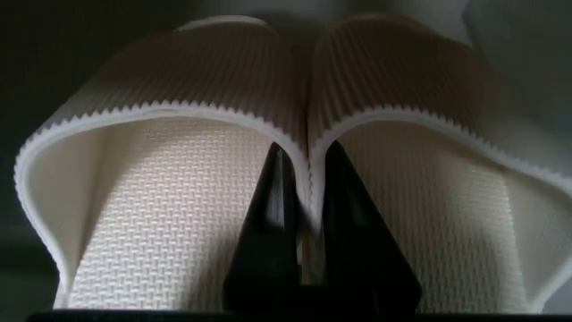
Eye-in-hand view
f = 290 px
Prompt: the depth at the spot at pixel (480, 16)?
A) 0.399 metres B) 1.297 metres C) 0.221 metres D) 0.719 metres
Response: C

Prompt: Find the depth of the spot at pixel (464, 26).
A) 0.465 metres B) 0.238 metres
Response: B

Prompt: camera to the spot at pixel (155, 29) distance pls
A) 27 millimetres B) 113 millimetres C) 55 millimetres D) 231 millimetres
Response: D

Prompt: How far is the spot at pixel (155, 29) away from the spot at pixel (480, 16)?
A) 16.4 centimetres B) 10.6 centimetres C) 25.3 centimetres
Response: C

